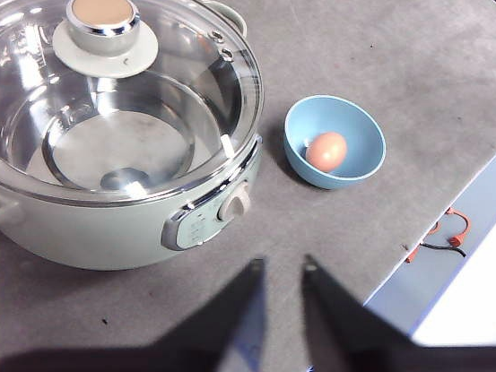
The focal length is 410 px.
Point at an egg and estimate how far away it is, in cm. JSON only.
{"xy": [326, 153], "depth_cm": 45.6}
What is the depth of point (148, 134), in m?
0.41
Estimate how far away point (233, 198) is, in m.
0.33
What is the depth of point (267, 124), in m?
0.51
